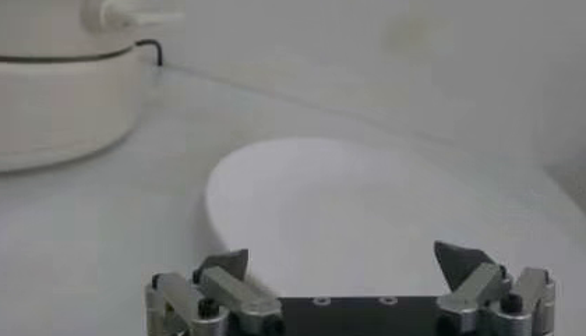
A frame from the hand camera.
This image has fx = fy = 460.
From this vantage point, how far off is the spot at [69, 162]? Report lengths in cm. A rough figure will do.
I'd say 40 centimetres.

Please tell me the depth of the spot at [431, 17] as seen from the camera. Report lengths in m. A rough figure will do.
It's about 0.64 metres away.

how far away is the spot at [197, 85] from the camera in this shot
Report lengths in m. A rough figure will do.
About 0.69 metres from the camera.

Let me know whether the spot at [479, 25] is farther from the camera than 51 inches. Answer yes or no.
no

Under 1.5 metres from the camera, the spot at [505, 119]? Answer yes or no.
yes

